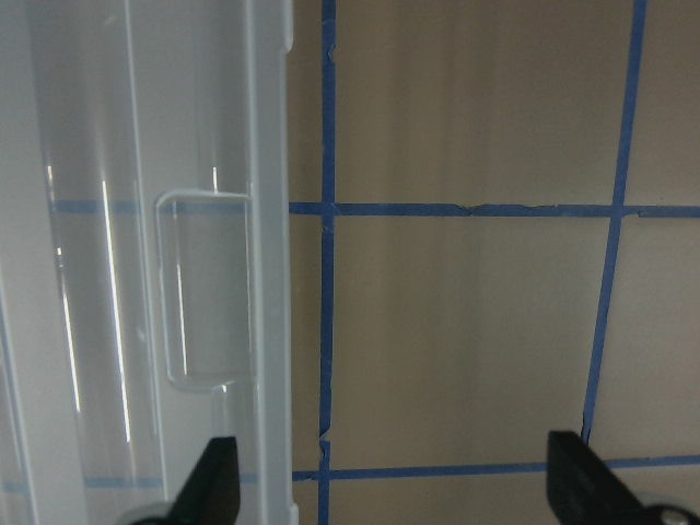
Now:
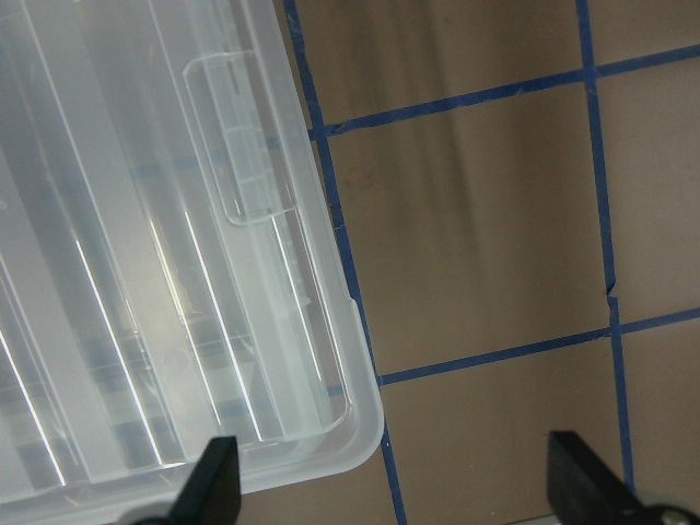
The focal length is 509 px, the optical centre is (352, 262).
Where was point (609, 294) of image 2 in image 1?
[323, 437]
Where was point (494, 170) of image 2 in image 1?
[210, 287]
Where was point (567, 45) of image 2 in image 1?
[306, 174]
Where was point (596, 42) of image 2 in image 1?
[339, 178]
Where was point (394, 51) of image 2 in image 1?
[108, 138]
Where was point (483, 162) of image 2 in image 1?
[199, 277]
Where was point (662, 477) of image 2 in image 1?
out of view
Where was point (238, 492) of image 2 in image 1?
on the gripper
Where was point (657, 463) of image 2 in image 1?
out of view
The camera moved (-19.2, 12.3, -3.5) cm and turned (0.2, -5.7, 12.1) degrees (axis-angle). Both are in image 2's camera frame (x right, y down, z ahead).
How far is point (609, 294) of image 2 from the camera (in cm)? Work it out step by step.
In image 1: (323, 437)
Lens distortion: small
Without the rotation = (323, 437) rotated by (-0.2, 5.7, -12.1) degrees = (411, 436)
Shift in x = 411 - 609 = -198 px
Pixels from centre = 411 - 352 = 59 px
Depth = (focal length * move right - pixels from centre * move ahead) / shift = (509 * (-19.2) - 59 * (-3.5)) / (-198) = (-9772.8 - (-206.5)) / (-198) = -9566.3 / (-198) = 48.3 cm
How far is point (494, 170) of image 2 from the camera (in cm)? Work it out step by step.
In image 1: (210, 287)
Lens distortion: small
Without the rotation = (210, 287) rotated by (-0.2, 5.7, -12.1) degrees = (271, 312)
Shift in x = 271 - 494 = -223 px
Pixels from centre = 271 - 352 = -81 px
Depth = (focal length * move right - pixels from centre * move ahead) / shift = (509 * (-19.2) - (-81) * (-3.5)) / (-223) = (-9772.8 - 283.5) / (-223) = -10056.3 / (-223) = 45.1 cm
